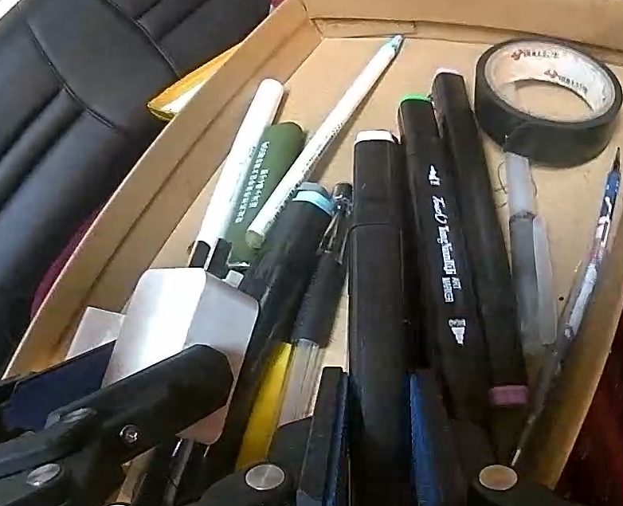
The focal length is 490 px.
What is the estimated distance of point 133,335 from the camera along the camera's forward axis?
150 millimetres

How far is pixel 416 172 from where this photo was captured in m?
0.159

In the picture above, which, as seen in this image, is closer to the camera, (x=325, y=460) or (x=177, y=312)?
(x=325, y=460)

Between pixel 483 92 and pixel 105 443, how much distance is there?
0.538 feet

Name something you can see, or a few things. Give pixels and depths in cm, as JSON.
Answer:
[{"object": "black marker", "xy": [378, 343], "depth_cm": 12.2}]

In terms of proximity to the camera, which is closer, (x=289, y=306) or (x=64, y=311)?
(x=289, y=306)

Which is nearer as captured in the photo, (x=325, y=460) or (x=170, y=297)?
(x=325, y=460)

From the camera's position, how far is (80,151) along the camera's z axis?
3.047ft

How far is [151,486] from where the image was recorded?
0.148 m

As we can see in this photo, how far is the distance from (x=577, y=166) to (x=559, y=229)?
3.0 cm

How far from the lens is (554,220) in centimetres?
15.4

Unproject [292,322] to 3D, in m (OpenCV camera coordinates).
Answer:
(-0.007, 0.024, 0.167)

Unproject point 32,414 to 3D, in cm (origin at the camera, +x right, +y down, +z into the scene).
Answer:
(-9.3, 5.2, 13.6)

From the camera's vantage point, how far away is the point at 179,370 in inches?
4.80

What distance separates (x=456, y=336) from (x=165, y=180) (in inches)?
6.65

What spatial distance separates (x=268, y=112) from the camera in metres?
0.245

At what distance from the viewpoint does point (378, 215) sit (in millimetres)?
149

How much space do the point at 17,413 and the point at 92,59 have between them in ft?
3.177
